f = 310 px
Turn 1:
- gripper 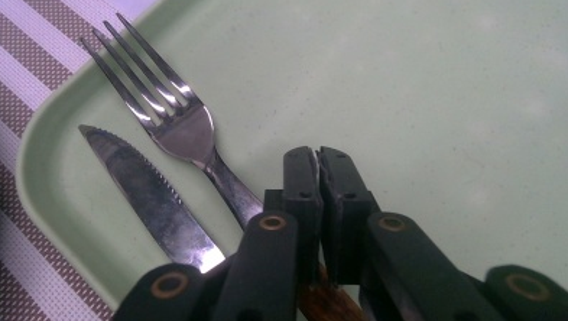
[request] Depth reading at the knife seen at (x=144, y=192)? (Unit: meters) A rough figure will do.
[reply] 0.12
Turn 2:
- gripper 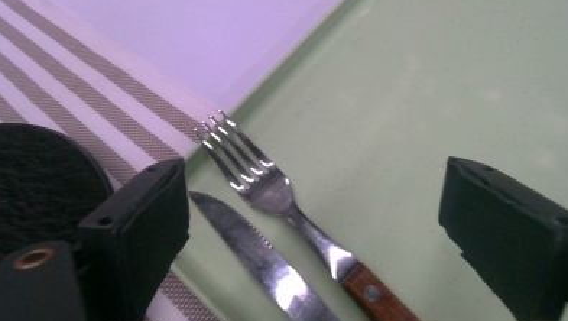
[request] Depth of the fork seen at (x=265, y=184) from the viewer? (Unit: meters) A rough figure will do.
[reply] 0.17
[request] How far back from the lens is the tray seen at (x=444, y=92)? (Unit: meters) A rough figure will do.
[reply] 0.18
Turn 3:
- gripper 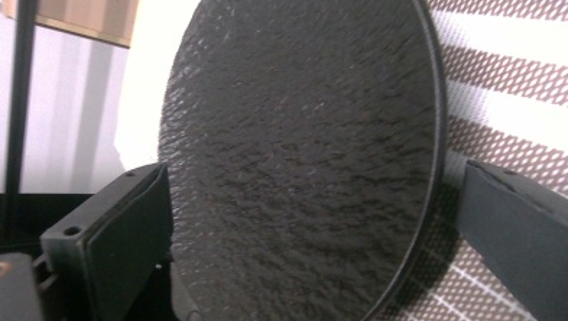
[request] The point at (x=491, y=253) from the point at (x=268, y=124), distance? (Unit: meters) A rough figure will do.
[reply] 0.12
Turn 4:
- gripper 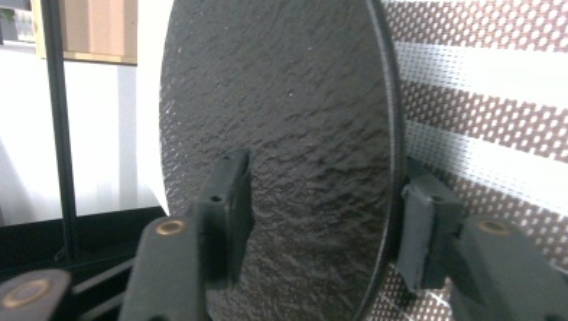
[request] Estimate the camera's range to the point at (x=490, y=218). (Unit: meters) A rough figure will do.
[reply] 0.07
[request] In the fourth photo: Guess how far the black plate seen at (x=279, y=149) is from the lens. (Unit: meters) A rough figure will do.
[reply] 0.14
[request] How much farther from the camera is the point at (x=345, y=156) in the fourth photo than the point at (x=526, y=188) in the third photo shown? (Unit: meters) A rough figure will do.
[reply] 0.03
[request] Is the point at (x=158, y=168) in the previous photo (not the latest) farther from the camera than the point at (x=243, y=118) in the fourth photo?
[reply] No
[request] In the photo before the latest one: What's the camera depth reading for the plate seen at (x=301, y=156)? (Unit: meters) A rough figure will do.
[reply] 0.15
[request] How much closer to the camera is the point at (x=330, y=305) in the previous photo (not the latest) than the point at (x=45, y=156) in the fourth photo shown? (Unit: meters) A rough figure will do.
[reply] 1.04
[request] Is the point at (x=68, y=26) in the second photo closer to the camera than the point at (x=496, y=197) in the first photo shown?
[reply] No
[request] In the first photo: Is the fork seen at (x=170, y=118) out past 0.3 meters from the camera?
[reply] No
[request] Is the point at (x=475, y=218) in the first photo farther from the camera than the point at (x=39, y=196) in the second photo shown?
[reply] No
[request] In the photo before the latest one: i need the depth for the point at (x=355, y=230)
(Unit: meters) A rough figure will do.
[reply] 0.12
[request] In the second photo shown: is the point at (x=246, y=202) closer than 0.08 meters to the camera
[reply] No
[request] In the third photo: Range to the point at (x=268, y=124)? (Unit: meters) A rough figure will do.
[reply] 0.17
